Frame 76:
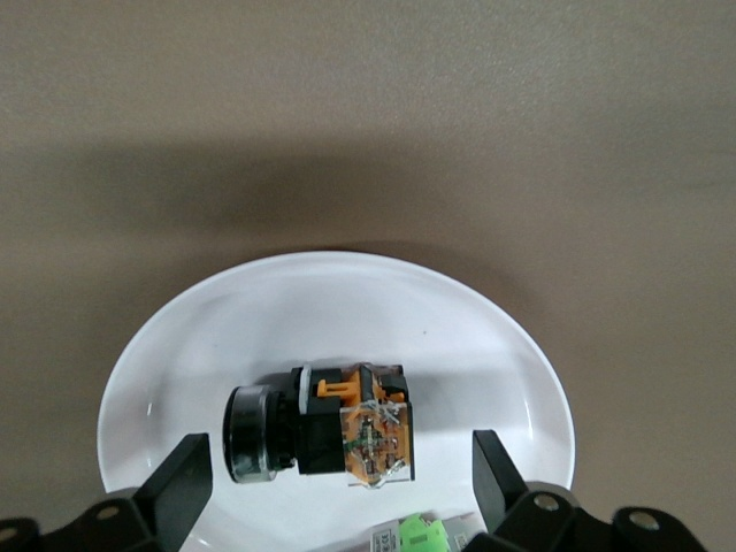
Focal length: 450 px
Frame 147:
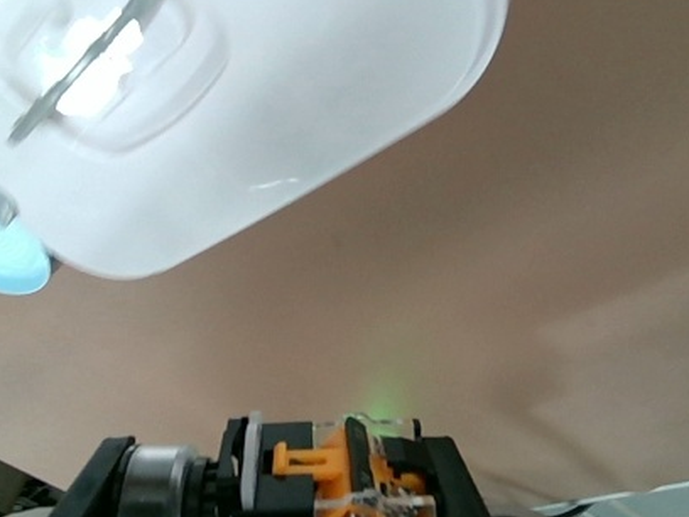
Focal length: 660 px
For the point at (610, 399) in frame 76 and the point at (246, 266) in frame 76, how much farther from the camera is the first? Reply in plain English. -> 3.9 centimetres farther.
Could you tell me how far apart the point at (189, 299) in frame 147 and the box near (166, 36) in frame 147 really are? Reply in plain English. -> Roughly 45.0 centimetres in a straight line.
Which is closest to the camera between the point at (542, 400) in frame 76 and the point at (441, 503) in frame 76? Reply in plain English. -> The point at (542, 400) in frame 76 is closer to the camera.
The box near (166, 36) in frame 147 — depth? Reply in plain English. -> 27.7 centimetres from the camera.
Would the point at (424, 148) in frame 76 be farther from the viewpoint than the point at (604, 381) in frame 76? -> No.
